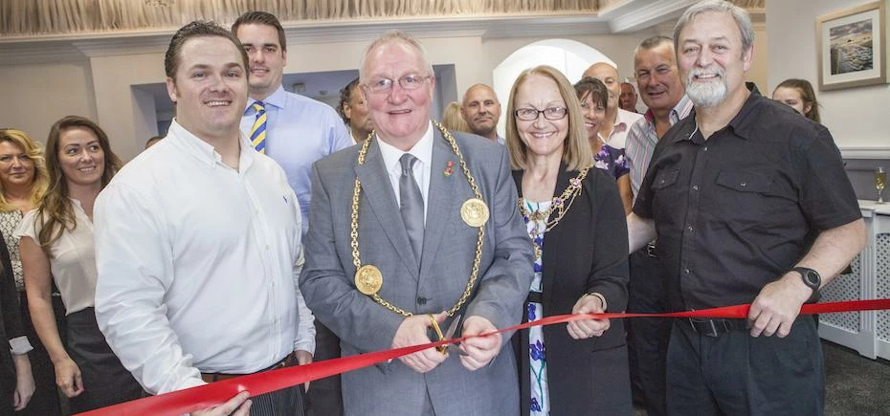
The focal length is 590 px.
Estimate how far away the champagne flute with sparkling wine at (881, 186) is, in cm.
450.0
